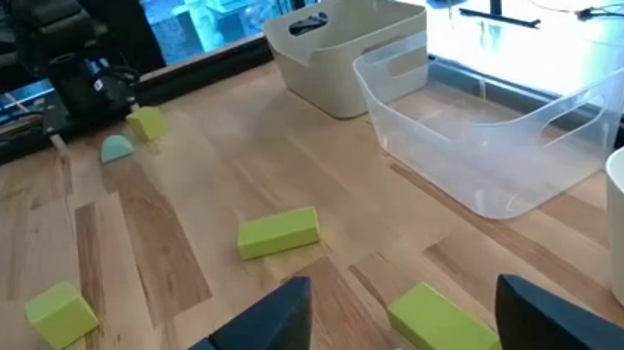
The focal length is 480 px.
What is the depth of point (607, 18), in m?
2.993
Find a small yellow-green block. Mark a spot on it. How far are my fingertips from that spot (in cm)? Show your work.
Where the fingertips would meet: at (410, 293), depth: about 10.9 cm
Small yellow-green block: at (271, 234), depth: about 35.8 cm
Forward = object depth - fingertip depth = 35.8 - 10.9 = 24.9 cm
Right of the fingertips: about -8.0 cm
Down from the fingertips: about -0.2 cm
Total distance = sqrt(forward^2 + right^2 + down^2) = sqrt(24.9^2 + (-8.0)^2 + (-0.2)^2) = 26.2 cm
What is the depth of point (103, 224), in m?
0.448
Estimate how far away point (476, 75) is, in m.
0.504
